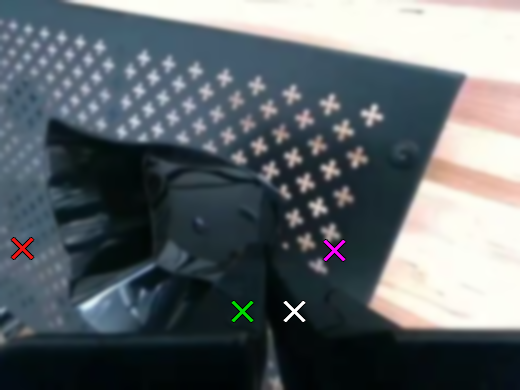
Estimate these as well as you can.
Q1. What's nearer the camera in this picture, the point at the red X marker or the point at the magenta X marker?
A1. the point at the magenta X marker

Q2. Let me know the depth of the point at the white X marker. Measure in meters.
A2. 0.070 m

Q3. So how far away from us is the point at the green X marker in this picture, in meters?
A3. 0.064 m

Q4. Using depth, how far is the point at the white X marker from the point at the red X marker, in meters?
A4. 0.245 m

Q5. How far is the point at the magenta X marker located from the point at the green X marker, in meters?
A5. 0.087 m

